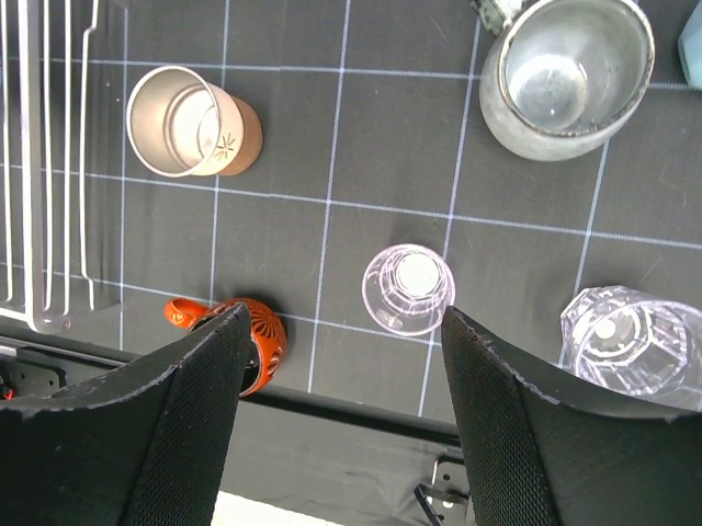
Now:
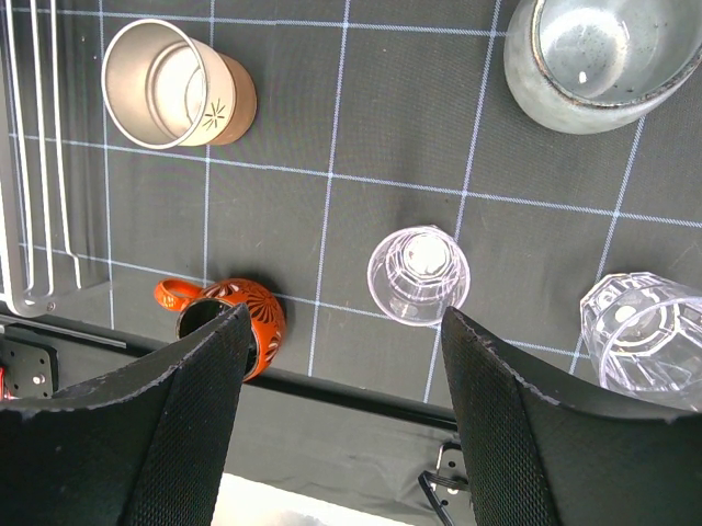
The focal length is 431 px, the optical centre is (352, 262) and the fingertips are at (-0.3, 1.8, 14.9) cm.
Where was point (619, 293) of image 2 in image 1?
[595, 305]
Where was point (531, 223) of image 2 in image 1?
[512, 242]
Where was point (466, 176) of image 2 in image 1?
[452, 201]
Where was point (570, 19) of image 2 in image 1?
[537, 64]
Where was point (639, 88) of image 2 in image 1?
[598, 121]
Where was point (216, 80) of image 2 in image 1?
[227, 117]
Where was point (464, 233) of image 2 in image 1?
[451, 253]
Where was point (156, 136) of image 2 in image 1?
[171, 166]
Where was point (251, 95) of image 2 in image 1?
[258, 131]
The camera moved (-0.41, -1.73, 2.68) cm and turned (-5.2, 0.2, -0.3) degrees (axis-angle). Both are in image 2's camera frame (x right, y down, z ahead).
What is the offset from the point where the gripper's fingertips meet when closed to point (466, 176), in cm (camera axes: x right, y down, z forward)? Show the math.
In image 1: (452, 201)
Lens distortion: small
Corrected for the turn = (452, 201) rotated by (5.2, -0.2, 0.3) degrees = (453, 161)
Shift in y = 161 - 176 = -15 px
Pixels from centre = 161 - 262 = -101 px
Depth = (focal length * move down - pixels from centre * move ahead) / shift = (431 * (-1.73) - (-101) * 2.68) / (-15) = (-745.63 - (-270.68)) / (-15) = -474.95 / (-15) = 31.7 cm
Right of the camera = (x - centre x) * depth / focal length = (466 - 352) * 31.7 / 431 = 8.4 cm
Down from the camera = (y - centre y) * depth / focal length = (176 - 262) * 31.7 / 431 = -6.3 cm
From the fingertips = (right, down, depth) - fingertips = (8.4, -6.3, 31.7) - (-0.3, 1.8, 14.9) = (8.7, -8.1, 16.8) cm
Between the fingers? no
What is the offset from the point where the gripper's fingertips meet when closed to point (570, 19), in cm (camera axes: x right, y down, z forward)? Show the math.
In image 1: (537, 64)
Lens distortion: small
Corrected for the turn = (537, 64) rotated by (5.2, -0.2, 0.3) degrees = (545, 16)
Shift in x = 545 - 570 = -25 px
Pixels from centre = 545 - 352 = 193 px
Depth = (focal length * move right - pixels from centre * move ahead) / shift = (431 * (-0.41) - 193 * 2.68) / (-25) = (-176.71 - 517.24) / (-25) = -693.95 / (-25) = 27.8 cm
Right of the camera: about 14.3 cm
Down from the camera: about -16.0 cm
From the fingertips = (right, down, depth) - fingertips = (14.3, -16.0, 27.8) - (-0.3, 1.8, 14.9) = (14.6, -17.8, 12.9) cm
Between the fingers? no
